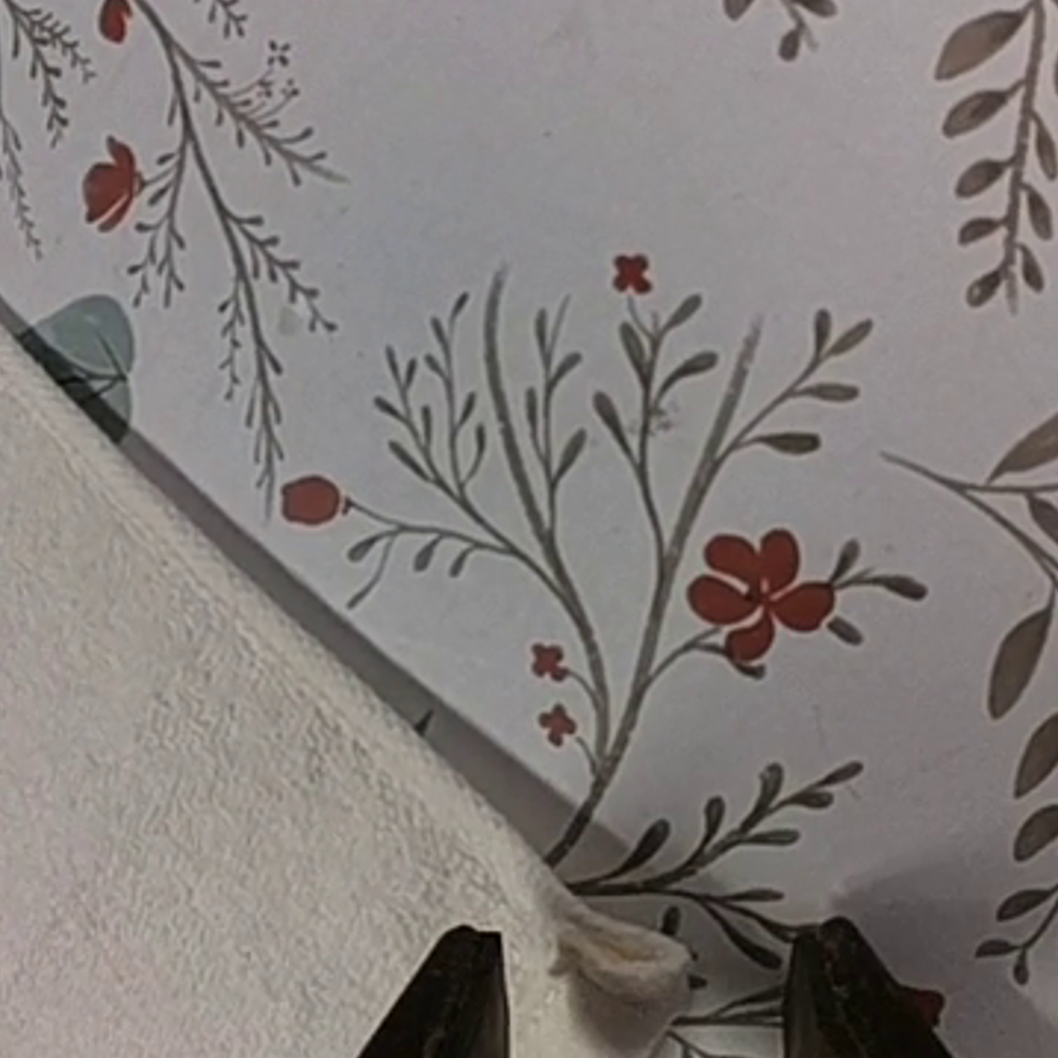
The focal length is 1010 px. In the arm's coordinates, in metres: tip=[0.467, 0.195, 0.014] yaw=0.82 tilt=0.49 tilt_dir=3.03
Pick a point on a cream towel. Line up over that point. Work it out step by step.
Cream towel: at (81, 870)
Going straight down, the gripper lands at: (661, 941)
Error right in the picture ≈ -0.092 m
Error up in the picture ≈ -0.011 m, ignoring height (the point only appears above the landing spot because of the viewpoint)
Picture right, in the arm's axes = (cos(yaw), sin(yaw)) = (cos(0.82), sin(0.82)) = (0.682, 0.731)
Picture up, in the arm's axes = (-sin(yaw), cos(yaw)) = (-0.731, 0.682)
Move = error right * picture right + error up * picture up = -0.092 * (0.682, 0.731) + (-0.011) * (-0.731, 0.682) = (-0.055, -0.075) m
Goal = tip + move = (0.467, 0.195) + (-0.055, -0.075) = (0.412, 0.120) m
Distance to move = sqrt((-0.055)^2 + (-0.075)^2) = 0.093 m
Lined up before moving (within 0.02 m)? 0.093 >= 0.02, so no
